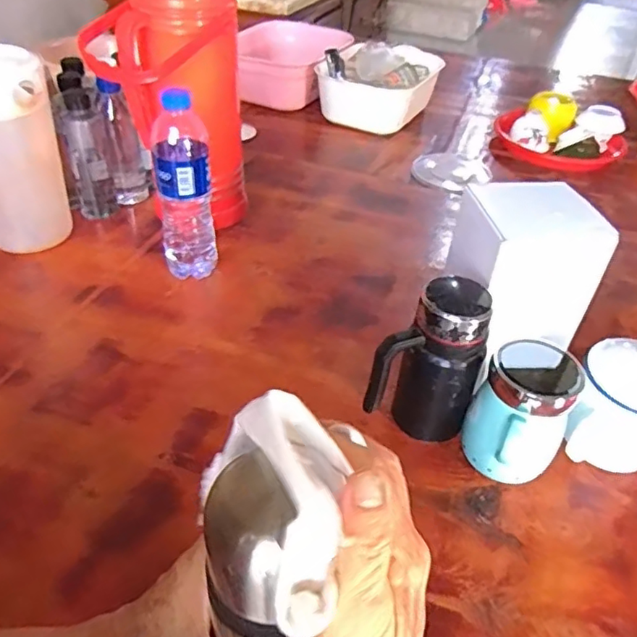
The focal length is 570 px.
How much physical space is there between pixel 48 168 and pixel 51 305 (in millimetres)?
178

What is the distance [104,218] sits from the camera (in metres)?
0.853

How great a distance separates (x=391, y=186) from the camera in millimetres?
991

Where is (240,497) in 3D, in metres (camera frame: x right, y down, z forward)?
(-0.032, 0.073, 0.232)

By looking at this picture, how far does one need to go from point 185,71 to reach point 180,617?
590 millimetres

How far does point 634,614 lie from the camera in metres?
0.445

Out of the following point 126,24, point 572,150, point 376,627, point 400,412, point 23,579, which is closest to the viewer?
point 376,627

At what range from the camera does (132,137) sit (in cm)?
89.8

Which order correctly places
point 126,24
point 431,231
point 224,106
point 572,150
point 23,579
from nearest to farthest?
point 23,579 < point 126,24 < point 224,106 < point 431,231 < point 572,150

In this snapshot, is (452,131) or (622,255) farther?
(452,131)

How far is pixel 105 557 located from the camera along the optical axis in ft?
1.524

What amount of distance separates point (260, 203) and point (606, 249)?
54.1 cm

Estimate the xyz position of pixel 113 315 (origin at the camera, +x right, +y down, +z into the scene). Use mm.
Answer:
(-246, -3, 684)

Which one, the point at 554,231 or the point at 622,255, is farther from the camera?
the point at 622,255

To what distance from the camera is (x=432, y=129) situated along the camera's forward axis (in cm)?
122.2

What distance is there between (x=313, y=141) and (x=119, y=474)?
84.6 cm

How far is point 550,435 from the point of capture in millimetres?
482

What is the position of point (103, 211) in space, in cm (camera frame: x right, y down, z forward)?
(-32.6, -16.2, 86.6)

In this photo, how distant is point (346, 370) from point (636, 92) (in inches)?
36.68

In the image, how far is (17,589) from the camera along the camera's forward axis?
1.449 ft

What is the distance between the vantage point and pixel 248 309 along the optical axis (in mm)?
704

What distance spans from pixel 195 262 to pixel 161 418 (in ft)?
0.790

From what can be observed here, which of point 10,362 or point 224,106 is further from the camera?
point 224,106
